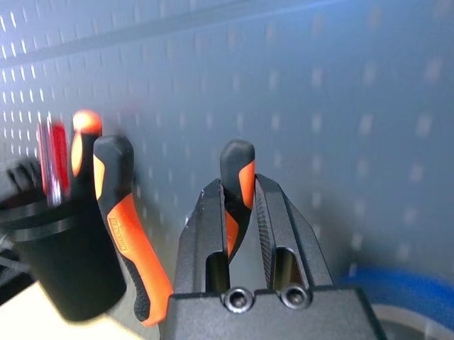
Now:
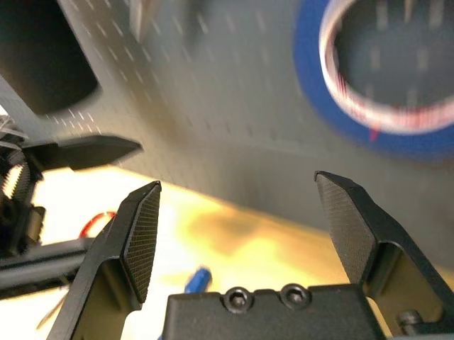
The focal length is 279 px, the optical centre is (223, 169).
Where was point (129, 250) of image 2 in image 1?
on the gripper
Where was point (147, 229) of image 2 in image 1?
on the gripper
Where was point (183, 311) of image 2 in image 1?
on the gripper
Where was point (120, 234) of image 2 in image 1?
on the gripper
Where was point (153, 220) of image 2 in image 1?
on the gripper
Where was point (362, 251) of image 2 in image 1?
on the gripper
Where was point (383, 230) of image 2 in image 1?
on the gripper
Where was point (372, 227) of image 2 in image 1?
on the gripper
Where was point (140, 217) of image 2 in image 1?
on the gripper
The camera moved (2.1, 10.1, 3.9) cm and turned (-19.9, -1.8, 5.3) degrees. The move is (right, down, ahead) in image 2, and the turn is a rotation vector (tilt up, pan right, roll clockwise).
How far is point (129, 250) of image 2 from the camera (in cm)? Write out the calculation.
In image 1: it moves with the camera, so can't triangulate
Estimated depth ≈ 8.6 cm
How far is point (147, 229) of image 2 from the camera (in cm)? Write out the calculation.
In image 1: it moves with the camera, so can't triangulate
Estimated depth ≈ 10.8 cm
